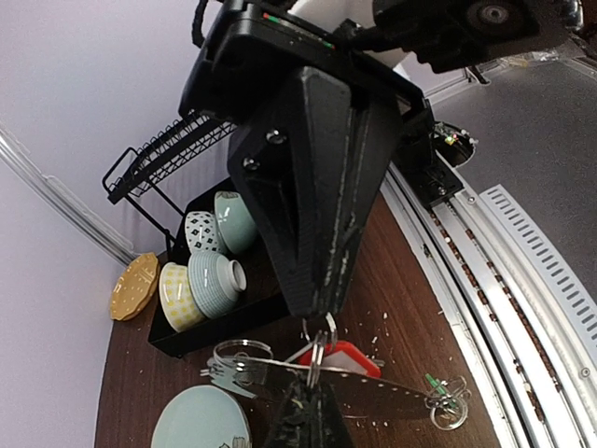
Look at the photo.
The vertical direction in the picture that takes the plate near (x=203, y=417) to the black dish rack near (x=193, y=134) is up.
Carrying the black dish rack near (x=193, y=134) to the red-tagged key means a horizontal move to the right in the frame.
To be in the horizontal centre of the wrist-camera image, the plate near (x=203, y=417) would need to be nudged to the right.
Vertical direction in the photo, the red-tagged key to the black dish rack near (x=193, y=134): up.
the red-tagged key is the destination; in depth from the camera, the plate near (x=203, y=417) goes closer
